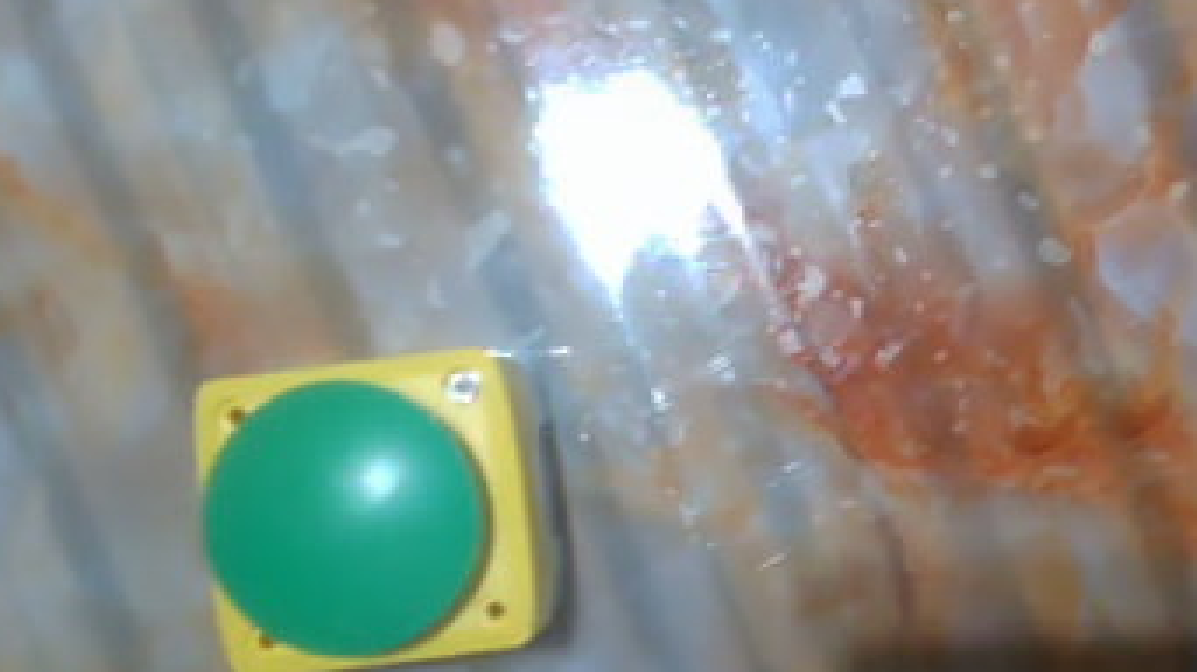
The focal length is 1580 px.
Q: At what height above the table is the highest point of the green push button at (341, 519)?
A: 9.0 centimeters.
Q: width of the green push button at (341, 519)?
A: 6.0 centimeters.
